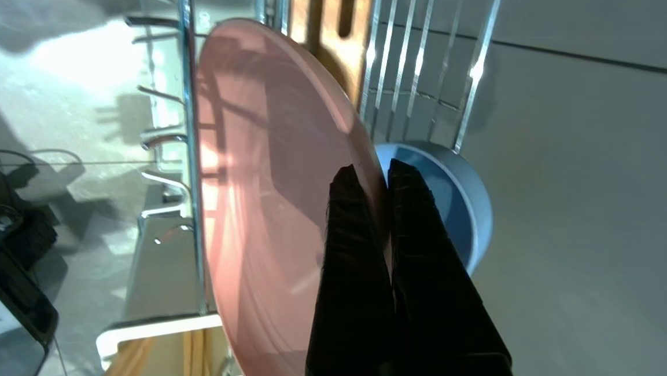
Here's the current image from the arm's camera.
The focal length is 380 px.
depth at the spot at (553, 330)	30.0 cm
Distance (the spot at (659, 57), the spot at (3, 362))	86.2 cm
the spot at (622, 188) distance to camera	24.3 cm
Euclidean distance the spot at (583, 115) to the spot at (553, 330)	17.3 cm
